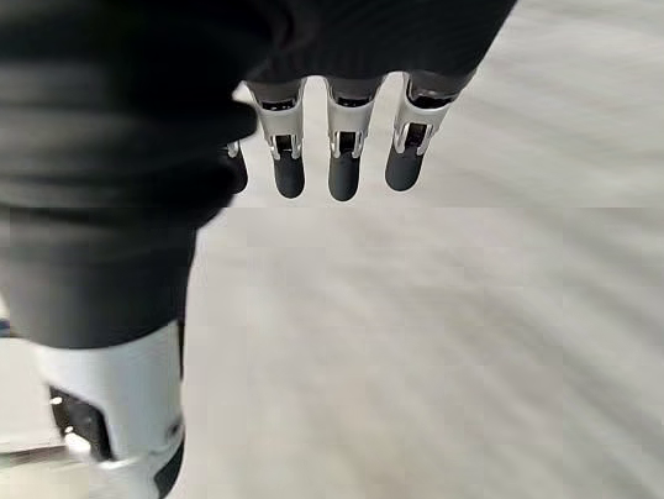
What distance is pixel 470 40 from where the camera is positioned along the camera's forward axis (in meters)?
0.086

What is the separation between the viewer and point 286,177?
17.0 centimetres

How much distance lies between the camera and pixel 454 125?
689 millimetres

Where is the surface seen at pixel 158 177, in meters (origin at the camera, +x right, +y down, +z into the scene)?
(-0.023, -0.010, 0.053)

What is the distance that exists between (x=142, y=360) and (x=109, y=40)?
0.048 meters

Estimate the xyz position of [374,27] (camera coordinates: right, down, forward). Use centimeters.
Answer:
(0.8, -4.1, 7.8)

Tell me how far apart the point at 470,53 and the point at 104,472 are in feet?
0.387

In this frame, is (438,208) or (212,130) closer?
(212,130)

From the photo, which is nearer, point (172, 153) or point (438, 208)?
point (172, 153)

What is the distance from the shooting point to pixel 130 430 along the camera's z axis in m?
0.071

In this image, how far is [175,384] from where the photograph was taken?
0.254 ft

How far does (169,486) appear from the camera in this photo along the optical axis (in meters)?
0.089

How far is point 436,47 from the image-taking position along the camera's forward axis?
86 millimetres

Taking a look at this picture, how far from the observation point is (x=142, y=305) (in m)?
0.059

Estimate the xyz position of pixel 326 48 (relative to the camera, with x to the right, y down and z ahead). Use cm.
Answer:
(-0.1, -3.8, 7.8)

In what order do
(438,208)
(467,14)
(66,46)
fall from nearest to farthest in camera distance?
(66,46) → (467,14) → (438,208)

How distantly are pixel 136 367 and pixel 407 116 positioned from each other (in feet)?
0.400

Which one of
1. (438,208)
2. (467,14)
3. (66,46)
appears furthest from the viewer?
(438,208)

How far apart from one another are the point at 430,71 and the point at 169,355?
83mm

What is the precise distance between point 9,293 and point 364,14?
7.4 cm

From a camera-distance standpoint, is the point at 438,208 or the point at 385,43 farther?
the point at 438,208

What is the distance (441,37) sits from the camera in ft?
0.274

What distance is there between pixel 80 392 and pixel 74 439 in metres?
0.017
